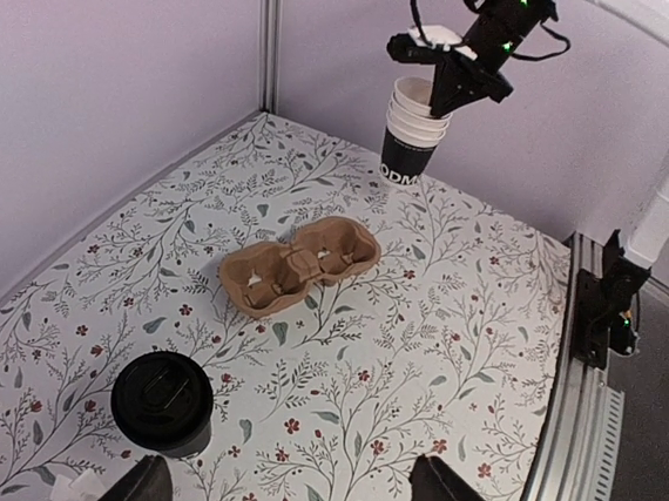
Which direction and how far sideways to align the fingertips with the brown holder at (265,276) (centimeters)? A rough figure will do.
left: 3
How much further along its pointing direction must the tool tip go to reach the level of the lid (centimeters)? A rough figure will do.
17
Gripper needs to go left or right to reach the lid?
left
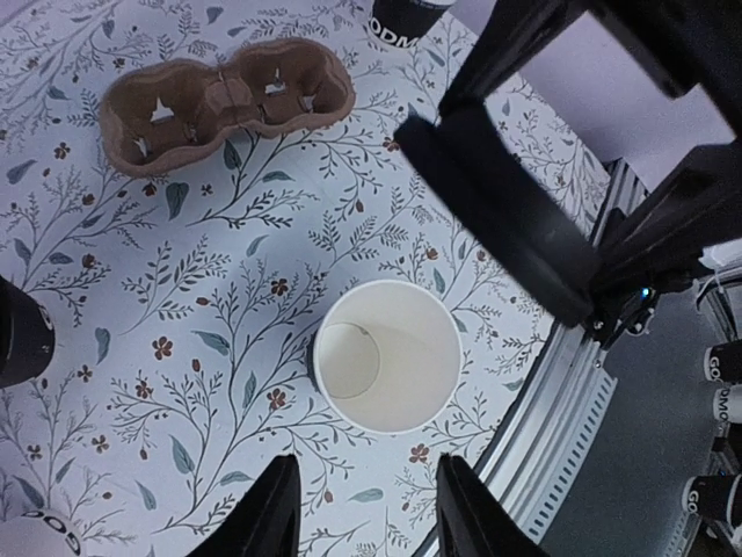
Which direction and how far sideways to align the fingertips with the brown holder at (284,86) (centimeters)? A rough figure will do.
left: 8
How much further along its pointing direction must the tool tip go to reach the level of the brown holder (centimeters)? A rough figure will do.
33
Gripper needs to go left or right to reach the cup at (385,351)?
right
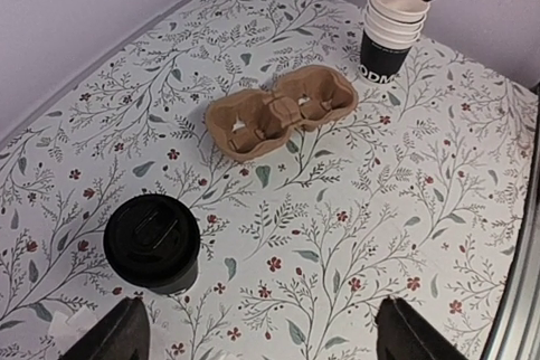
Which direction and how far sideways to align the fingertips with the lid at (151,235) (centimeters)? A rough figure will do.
left: 10
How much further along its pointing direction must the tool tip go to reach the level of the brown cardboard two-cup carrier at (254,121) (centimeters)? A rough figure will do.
43
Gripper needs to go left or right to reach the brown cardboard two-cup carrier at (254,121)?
left
